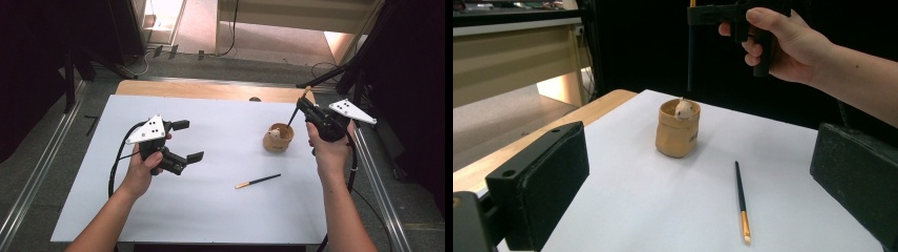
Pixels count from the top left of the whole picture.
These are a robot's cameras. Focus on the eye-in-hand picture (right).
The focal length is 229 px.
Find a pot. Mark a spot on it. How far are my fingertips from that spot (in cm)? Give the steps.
Where the fingertips would meet: at (695, 130), depth ~ 11.2 cm
Pot: at (679, 128), depth ~ 37.1 cm
Forward = object depth - fingertip depth = 37.1 - 11.2 = 25.9 cm
Right of the fingertips ~ -0.4 cm
Down from the fingertips ~ 0.2 cm
Straight-line distance = sqrt(forward**2 + right**2 + down**2) = sqrt(25.9**2 + (-0.4)**2 + 0.2**2) = 25.9 cm
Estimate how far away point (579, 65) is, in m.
1.830
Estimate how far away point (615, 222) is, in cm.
28.6
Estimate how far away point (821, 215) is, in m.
0.309
